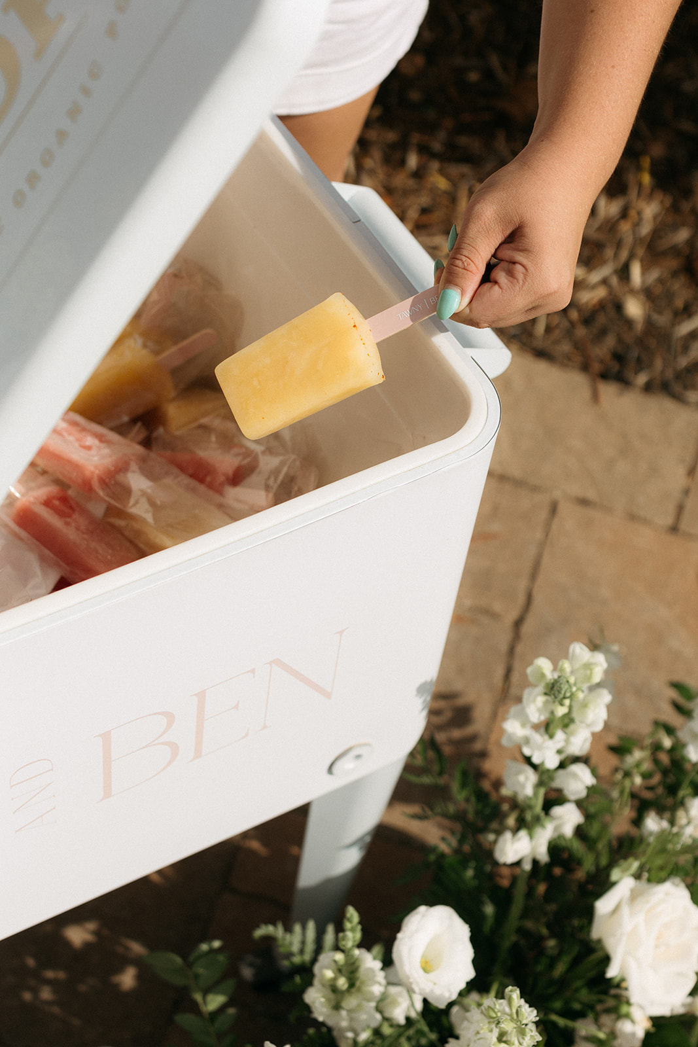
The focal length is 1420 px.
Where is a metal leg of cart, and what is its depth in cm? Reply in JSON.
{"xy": [339, 842], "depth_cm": 114.8}
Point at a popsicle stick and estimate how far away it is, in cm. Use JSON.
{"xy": [404, 314], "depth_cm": 84.6}
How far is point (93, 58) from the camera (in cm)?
67.6
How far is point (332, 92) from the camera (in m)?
1.240
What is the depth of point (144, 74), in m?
0.659
